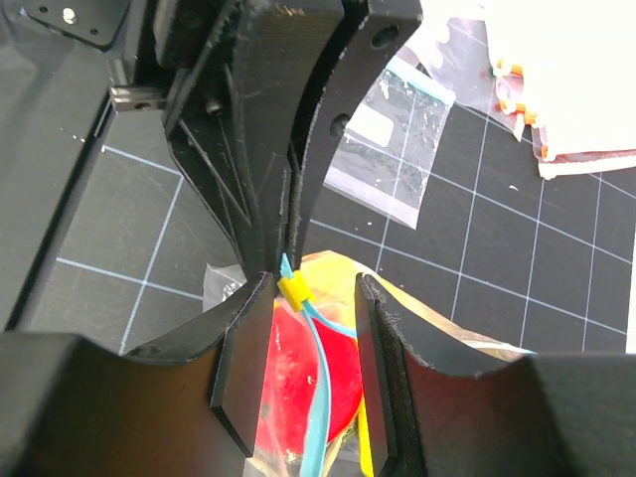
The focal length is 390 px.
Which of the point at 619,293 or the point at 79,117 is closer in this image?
the point at 79,117

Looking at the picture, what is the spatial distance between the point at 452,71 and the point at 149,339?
0.459 meters

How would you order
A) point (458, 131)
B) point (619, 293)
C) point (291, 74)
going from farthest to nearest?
point (619, 293) → point (458, 131) → point (291, 74)

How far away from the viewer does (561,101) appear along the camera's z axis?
53.4cm

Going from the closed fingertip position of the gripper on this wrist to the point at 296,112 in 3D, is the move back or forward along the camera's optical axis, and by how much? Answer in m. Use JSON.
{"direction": "back", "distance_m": 0.022}

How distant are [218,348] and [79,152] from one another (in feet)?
1.087

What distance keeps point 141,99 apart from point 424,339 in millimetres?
131

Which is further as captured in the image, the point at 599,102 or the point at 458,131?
the point at 599,102

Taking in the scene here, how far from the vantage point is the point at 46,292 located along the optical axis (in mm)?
315

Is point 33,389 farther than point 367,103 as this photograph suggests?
No

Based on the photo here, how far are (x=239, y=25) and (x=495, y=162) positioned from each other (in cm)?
47.9

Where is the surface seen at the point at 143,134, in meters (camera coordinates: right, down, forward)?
(-0.162, -0.095, 0.355)

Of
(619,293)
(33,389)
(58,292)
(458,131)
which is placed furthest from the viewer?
(619,293)

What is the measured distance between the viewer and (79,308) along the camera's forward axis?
12.68 inches

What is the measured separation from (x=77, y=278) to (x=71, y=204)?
6.4cm

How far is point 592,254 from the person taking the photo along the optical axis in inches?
21.30

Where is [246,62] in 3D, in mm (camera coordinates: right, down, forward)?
(-17, -42, 93)

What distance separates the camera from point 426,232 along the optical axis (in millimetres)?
449

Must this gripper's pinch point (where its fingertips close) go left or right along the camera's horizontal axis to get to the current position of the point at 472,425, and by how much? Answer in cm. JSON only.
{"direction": "right", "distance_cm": 2.2}

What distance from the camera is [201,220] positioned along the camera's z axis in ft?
1.195

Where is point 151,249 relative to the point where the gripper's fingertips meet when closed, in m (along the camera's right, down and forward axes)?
(-0.147, -0.007, 0.197)

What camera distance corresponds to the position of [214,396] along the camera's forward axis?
0.071m

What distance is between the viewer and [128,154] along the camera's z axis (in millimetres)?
349

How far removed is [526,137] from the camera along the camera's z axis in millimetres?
521

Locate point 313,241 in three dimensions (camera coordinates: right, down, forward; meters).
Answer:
(-0.006, 0.004, 0.400)

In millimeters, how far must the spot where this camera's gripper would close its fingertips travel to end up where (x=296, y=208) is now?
30

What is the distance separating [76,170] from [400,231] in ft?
1.060
